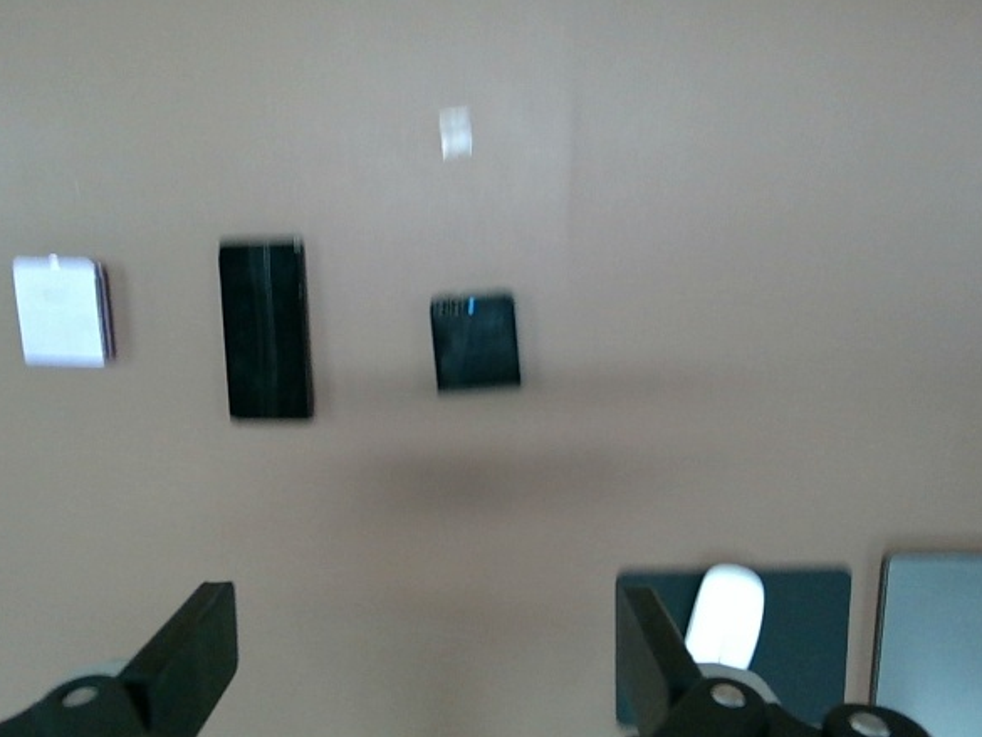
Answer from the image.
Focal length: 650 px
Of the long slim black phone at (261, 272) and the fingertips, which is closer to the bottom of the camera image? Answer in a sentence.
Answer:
The fingertips are closer to the bottom edge than the long slim black phone at (261, 272).
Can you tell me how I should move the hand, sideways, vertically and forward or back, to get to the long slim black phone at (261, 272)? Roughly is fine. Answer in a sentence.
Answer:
For the jaws to reach the long slim black phone at (261, 272), they need to travel 0.16 meters left, 0.10 meters up and 0.39 meters forward.
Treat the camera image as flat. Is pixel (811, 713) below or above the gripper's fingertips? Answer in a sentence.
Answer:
Pixel (811, 713) appears below the gripper's fingertips in the camera image.
